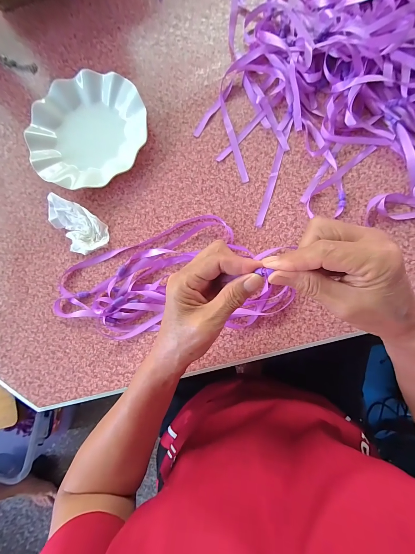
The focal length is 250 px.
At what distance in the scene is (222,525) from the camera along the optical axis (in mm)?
191

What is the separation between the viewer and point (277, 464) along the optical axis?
242 millimetres

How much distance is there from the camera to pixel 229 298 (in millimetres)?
220

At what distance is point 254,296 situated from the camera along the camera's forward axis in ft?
1.135

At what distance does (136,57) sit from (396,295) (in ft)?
1.648

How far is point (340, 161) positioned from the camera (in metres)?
0.358

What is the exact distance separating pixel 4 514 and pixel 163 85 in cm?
161.5

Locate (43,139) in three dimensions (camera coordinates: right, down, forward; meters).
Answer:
(-0.251, -0.210, 0.383)

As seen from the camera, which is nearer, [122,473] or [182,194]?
[122,473]

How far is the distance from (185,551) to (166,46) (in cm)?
61.4

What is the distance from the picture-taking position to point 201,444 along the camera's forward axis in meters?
0.293

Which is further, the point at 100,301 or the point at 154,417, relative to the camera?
the point at 100,301

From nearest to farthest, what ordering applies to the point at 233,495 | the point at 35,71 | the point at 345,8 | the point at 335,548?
the point at 335,548 < the point at 233,495 < the point at 345,8 < the point at 35,71

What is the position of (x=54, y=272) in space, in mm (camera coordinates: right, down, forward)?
(-230, -7, 377)

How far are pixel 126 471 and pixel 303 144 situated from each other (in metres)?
0.478

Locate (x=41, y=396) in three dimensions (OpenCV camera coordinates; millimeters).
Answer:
(-235, 169, 355)

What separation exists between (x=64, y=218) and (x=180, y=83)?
27.7 cm

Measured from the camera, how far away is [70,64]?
41.3cm

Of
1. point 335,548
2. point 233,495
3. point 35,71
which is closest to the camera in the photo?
point 335,548

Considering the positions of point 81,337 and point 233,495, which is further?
point 81,337

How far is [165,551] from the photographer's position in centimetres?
18.5

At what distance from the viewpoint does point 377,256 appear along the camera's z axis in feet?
0.575

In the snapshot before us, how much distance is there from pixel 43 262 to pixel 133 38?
389mm
